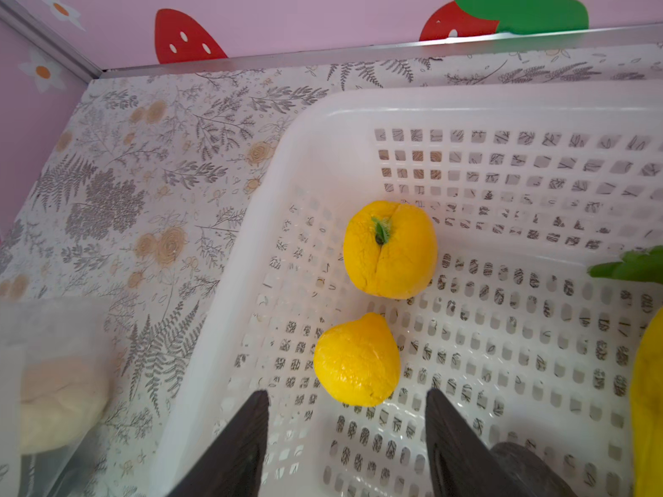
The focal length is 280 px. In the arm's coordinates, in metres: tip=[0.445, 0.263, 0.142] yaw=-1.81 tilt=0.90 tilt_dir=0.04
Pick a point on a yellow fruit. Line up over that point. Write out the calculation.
Yellow fruit: pixel (356, 358)
Spot straight below the gripper: (392, 390)
Error right in the picture ≈ -0.017 m
Error up in the picture ≈ 0.018 m
Picture right, in the arm's axes = (cos(yaw), sin(yaw)) = (cos(-1.81), sin(-1.81)) = (-0.237, -0.972)
Picture up, in the arm's axes = (-sin(yaw), cos(yaw)) = (0.972, -0.237)
Move = error right × picture right + error up × picture up = -0.017 × (-0.237, -0.972) + 0.018 × (0.972, -0.237) = (0.022, 0.012) m
Target = tip + move = (0.445, 0.263) + (0.022, 0.012) = (0.467, 0.275) m
Length of the move = √(0.022² + 0.012²) = 0.025 m
Lined up to begin with (within 0.02 m)? 0.025 ≥ 0.02, so no
